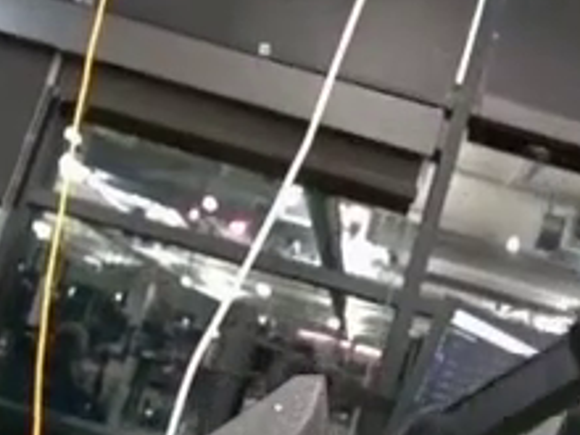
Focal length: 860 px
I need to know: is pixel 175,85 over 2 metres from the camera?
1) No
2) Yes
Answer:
2)
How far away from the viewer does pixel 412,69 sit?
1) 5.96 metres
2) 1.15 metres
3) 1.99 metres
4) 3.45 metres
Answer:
4)
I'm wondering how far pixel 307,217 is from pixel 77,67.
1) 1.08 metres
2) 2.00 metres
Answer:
1)
